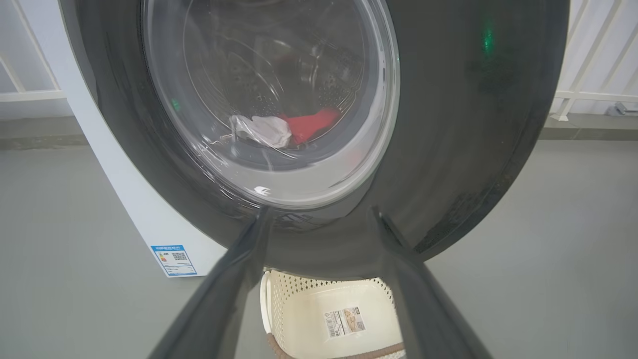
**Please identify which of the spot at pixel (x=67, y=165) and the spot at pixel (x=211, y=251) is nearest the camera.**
spot at pixel (x=211, y=251)

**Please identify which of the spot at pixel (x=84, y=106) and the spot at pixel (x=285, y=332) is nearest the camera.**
spot at pixel (x=84, y=106)

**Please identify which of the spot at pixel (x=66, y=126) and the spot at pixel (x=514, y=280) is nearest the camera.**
spot at pixel (x=514, y=280)

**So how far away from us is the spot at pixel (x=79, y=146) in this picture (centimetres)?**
117.5

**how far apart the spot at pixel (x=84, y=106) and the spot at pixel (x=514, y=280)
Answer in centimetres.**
98.8

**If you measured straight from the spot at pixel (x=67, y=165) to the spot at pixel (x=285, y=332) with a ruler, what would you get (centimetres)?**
125.2

